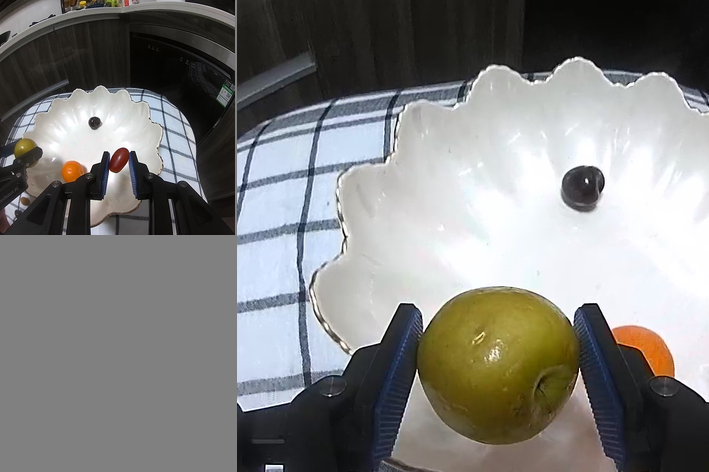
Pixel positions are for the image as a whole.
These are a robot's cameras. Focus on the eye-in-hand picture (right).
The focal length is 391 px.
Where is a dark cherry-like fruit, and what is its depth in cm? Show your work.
Location: (583, 185)
Endpoints: (573, 209), (590, 165)
Size in the image = √((590 - 573)² + (209 - 165)²) = 47 px
Actual size ≈ 3.1 cm
Distance = focal length · actual size / size in the image = 391 · 3.1 / 47 = 25.8 cm
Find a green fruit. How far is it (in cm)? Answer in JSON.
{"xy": [498, 363], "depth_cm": 9.1}
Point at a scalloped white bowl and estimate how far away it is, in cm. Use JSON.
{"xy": [685, 112], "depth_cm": 24.9}
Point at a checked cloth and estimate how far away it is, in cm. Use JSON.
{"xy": [248, 225], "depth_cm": 24.2}
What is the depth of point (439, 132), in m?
0.234
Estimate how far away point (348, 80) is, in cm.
58.7
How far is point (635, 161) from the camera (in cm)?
26.8
